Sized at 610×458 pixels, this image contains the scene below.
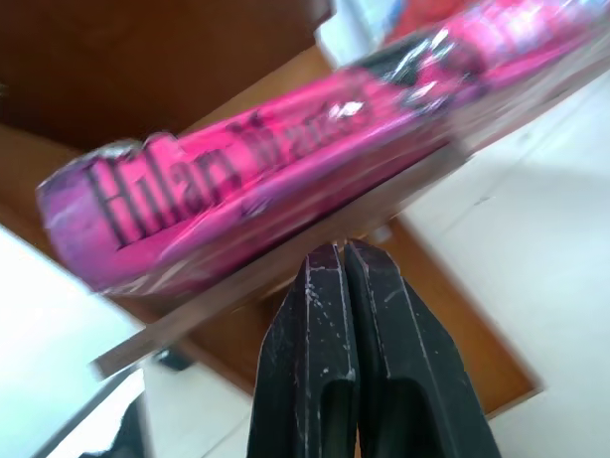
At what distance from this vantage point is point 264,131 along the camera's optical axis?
8.4 centimetres

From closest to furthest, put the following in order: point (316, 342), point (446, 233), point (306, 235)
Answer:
point (316, 342) < point (306, 235) < point (446, 233)

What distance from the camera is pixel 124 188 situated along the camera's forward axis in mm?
79

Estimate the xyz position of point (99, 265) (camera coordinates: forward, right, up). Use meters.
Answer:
(0.080, -0.042, -0.008)

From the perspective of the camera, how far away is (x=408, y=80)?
0.089m

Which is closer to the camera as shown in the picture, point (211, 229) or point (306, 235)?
point (211, 229)

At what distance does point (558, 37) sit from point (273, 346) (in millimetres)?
96

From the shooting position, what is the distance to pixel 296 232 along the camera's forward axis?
0.106m

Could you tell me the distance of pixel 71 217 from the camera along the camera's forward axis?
0.255 ft

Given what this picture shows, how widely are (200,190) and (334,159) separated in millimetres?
29

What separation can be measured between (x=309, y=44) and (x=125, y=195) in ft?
0.847

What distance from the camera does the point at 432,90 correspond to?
8.8 cm

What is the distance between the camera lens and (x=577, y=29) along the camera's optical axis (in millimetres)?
93

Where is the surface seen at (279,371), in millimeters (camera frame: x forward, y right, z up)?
(62, -4, -23)

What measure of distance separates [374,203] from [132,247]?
0.063 meters

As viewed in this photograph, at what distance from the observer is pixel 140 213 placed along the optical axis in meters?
0.079

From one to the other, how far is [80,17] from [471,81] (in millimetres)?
175

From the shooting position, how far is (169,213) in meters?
0.080

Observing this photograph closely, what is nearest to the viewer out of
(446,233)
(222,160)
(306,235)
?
(222,160)

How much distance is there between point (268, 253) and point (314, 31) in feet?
0.774

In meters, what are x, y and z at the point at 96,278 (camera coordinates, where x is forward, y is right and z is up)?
(0.081, -0.043, -0.010)

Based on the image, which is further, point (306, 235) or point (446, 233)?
point (446, 233)

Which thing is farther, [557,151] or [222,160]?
[557,151]
